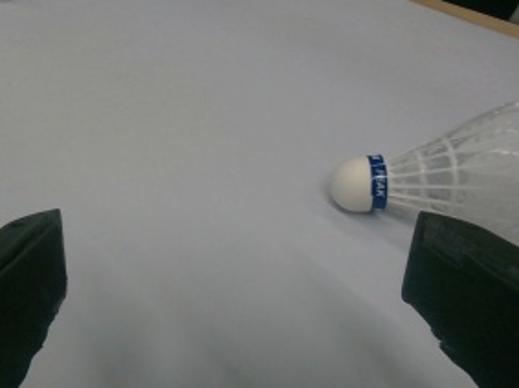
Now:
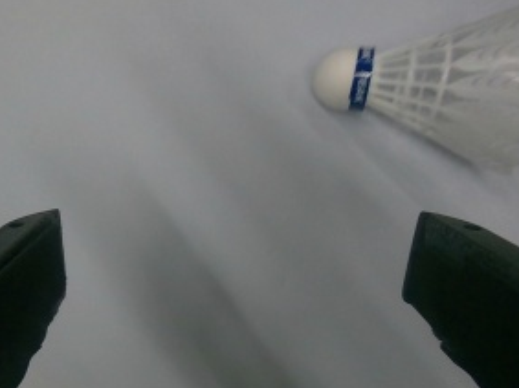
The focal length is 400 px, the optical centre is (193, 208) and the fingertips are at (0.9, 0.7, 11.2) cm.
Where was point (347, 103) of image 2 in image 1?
[369, 200]
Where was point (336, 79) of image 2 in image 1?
[353, 183]
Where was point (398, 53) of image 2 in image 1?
[404, 157]
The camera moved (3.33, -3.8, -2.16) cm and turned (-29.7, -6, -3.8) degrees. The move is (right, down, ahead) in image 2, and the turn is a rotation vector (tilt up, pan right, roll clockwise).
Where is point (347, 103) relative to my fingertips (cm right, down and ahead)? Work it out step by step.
In image 1: (369, 200)
Lens distortion: small
Corrected for the turn = (369, 200) rotated by (29.7, 6, 3.8) degrees = (464, -21)
Disparity in y = -21 - 103 = -124 px
Pixels from centre = -21 - 208 = -229 px
Depth = (focal length * move down - pixels from centre * move ahead) / disparity = (400 * (-3.8) - (-229) * (-2.16)) / (-124) = (-1520 - 494.64) / (-124) = -2014.64 / (-124) = 16.2 cm
Right of the camera = (x - centre x) * depth / focal length = (347 - 193) * 16.2 / 400 = 6.2 cm
Down from the camera = (y - centre y) * depth / focal length = (103 - 208) * 16.2 / 400 = -4.3 cm
Offset = (right, down, depth) - fingertips = (6.2, -4.3, 16.2) - (0.9, 0.7, 11.2) = (5.3, -5.0, 5.0) cm
Would the fingertips close on that exact spot? no
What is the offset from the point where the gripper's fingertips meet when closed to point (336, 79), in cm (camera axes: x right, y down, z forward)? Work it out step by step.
In image 1: (353, 183)
Lens distortion: small
Corrected for the turn = (353, 183) rotated by (29.7, 6, 3.8) degrees = (451, -47)
Disparity in y = -47 - 79 = -126 px
Pixels from centre = -47 - 208 = -255 px
Depth = (focal length * move down - pixels from centre * move ahead) / disparity = (400 * (-3.8) - (-255) * (-2.16)) / (-126) = (-1520 - 550.8) / (-126) = -2070.8 / (-126) = 16.4 cm
Right of the camera = (x - centre x) * depth / focal length = (336 - 193) * 16.4 / 400 = 5.9 cm
Down from the camera = (y - centre y) * depth / focal length = (79 - 208) * 16.4 / 400 = -5.3 cm
Offset = (right, down, depth) - fingertips = (5.9, -5.3, 16.4) - (0.9, 0.7, 11.2) = (5.0, -6.0, 5.2) cm
Would the fingertips close on that exact spot? no
